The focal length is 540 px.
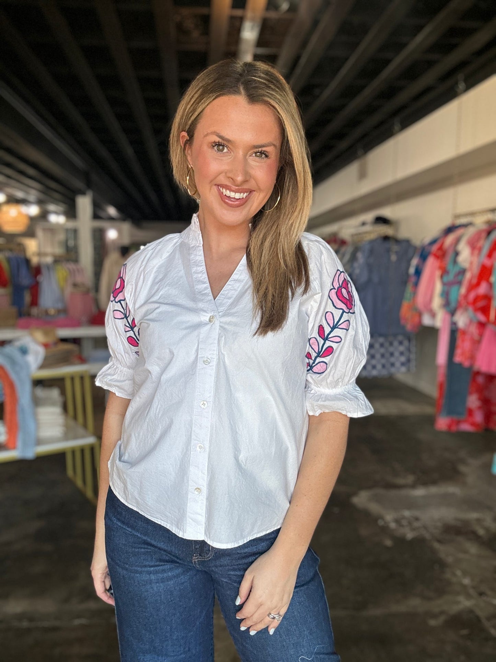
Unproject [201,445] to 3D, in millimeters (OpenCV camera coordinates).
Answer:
(-81, 198, 932)

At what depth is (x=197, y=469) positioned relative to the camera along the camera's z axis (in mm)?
933

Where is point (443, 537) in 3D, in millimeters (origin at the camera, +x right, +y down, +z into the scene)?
(1067, 1125, 2941)

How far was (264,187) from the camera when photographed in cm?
99

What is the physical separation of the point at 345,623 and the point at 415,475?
1714 millimetres

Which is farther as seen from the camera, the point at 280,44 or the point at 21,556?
the point at 280,44

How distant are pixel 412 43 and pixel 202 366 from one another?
4.67 meters

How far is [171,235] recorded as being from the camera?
3.72 feet

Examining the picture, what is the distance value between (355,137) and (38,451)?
641 cm

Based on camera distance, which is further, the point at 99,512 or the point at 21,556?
the point at 21,556

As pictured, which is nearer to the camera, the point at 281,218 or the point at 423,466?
the point at 281,218

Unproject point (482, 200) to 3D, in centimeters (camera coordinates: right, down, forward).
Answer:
(214, -119, 491)

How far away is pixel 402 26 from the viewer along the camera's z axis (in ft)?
14.2

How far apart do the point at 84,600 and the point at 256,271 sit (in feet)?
6.75

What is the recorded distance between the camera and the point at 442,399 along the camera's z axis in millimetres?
4648

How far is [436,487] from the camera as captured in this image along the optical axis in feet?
11.7

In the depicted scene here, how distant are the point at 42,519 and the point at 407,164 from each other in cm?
538

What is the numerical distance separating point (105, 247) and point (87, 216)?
47 centimetres

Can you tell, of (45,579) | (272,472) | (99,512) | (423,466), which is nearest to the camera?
(272,472)

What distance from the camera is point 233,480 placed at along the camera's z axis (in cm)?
93

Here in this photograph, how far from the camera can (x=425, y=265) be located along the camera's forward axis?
4.72 m

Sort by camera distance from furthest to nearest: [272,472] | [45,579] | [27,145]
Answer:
1. [27,145]
2. [45,579]
3. [272,472]

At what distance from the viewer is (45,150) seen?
8.10m
